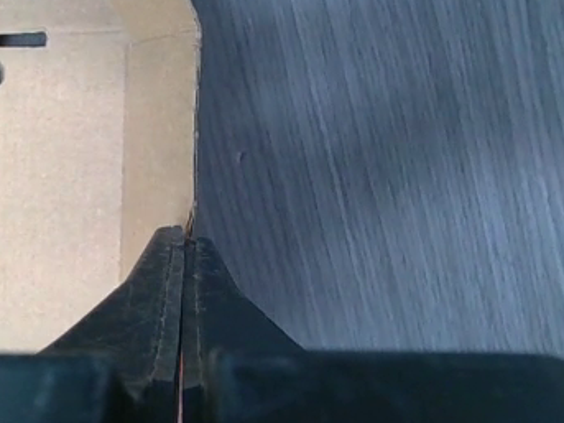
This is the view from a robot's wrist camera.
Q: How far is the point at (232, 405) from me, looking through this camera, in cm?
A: Around 3.5cm.
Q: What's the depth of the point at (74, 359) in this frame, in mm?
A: Around 36mm.
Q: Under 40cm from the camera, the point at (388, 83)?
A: Yes.
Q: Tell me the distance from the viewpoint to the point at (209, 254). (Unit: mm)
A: Around 127mm.
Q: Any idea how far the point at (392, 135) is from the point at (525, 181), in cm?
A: Around 4.7cm.
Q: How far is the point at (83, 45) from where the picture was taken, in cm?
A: Around 20.8cm.
